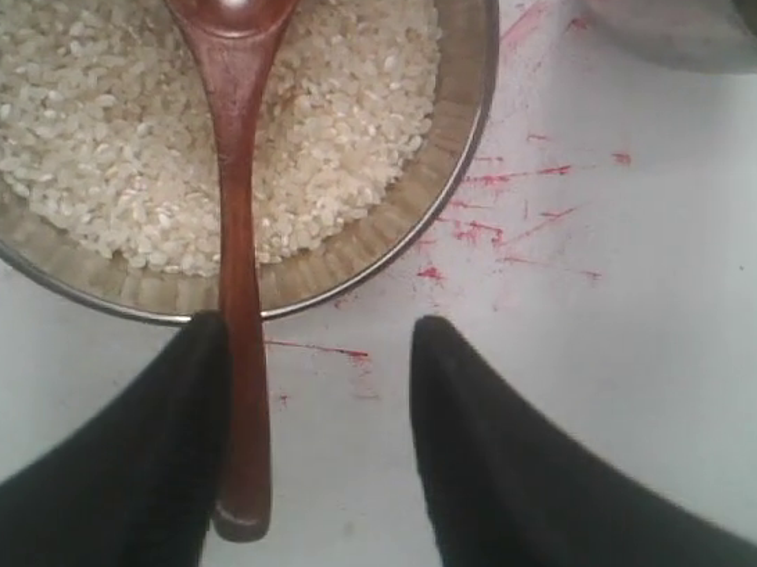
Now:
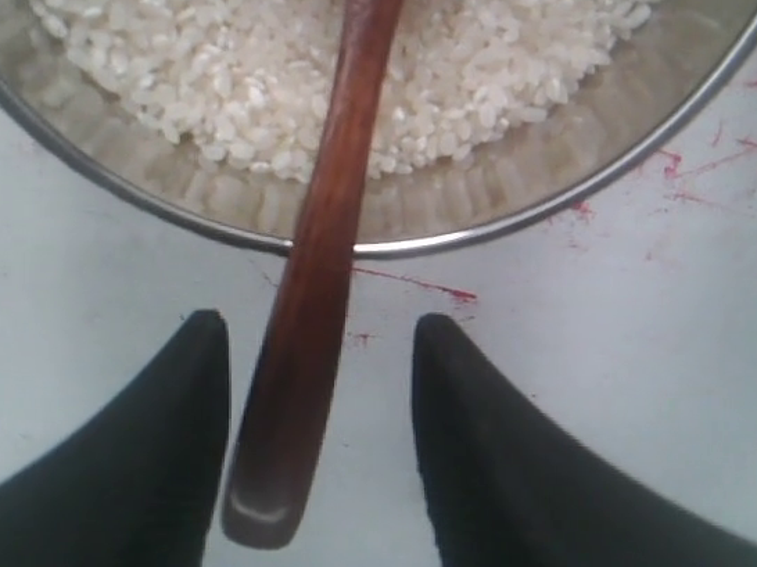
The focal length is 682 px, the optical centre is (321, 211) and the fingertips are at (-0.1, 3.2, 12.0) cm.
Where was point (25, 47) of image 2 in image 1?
[0, 205]
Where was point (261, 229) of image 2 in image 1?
[179, 312]
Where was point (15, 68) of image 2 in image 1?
out of view
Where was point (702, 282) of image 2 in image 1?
[540, 324]
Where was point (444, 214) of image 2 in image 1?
[312, 287]
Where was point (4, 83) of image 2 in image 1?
out of view
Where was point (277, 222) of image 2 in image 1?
[190, 306]
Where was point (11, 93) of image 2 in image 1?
out of view
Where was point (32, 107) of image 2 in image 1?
[6, 243]
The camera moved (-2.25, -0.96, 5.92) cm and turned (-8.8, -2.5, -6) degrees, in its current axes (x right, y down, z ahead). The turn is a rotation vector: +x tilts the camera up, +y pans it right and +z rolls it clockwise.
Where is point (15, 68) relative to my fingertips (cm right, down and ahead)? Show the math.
Same point in image 1: out of view, so can't triangulate
Depth by eye: about 11.5 cm
Right of the camera = (x - centre x) * depth / focal length = (15 - 321) * 11.5 / 682 = -5.2 cm
Down from the camera = (y - centre y) * depth / focal length = (68 - 211) * 11.5 / 682 = -2.4 cm
From the fingertips = (right, down, depth) - fingertips = (-5.2, -2.4, 11.5) - (-0.1, 3.2, 12.0) = (-5.1, -5.6, -0.5) cm
Between the fingers? no
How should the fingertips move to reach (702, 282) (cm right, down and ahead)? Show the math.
Same point in image 1: (540, 324)
Lens distortion: small
Corrected for the turn = (540, 324) rotated by (8.8, 2.5, 6) degrees = (562, 243)
Shift in x = 562 - 702 = -140 px
Pixels from centre = 562 - 321 = 241 px
Depth = (focal length * move right - pixels from centre * move ahead) / shift = (682 * (-2.25) - 241 * 5.92) / (-140) = (-1534.5 - 1426.72) / (-140) = -2961.22 / (-140) = 21.2 cm
Right of the camera: about 11.7 cm
Down from the camera: about 2.2 cm
From the fingertips = (right, down, depth) - fingertips = (11.7, 2.2, 21.2) - (-0.1, 3.2, 12.0) = (11.8, -1.0, 9.2) cm
Between the fingers? no
